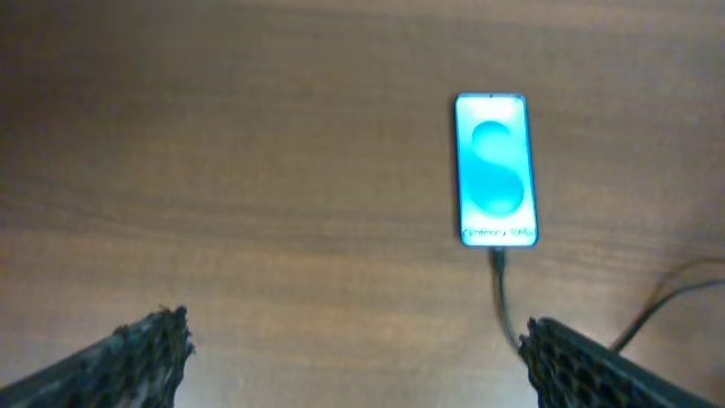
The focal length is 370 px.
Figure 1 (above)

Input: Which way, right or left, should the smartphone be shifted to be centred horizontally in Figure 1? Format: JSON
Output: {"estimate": "left"}
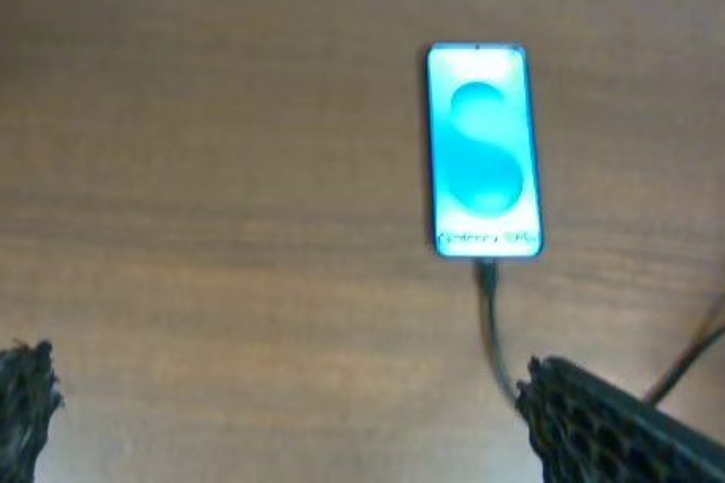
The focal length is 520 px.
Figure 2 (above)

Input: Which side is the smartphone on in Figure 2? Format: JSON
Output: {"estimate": "right"}
